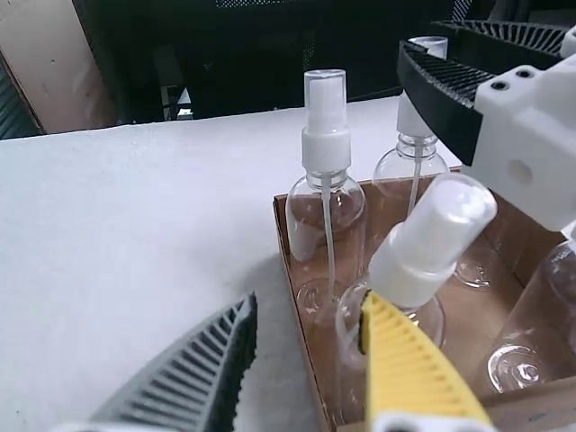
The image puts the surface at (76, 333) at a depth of 27.0 centimetres.
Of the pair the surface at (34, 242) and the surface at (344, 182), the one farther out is the surface at (34, 242).
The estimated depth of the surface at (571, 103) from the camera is 12.1 centimetres.
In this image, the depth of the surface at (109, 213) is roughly 36.3 centimetres.
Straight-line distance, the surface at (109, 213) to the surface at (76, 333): 12.4 centimetres.
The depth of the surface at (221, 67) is 62.3 centimetres.
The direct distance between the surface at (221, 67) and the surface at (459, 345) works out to 52.8 centimetres.
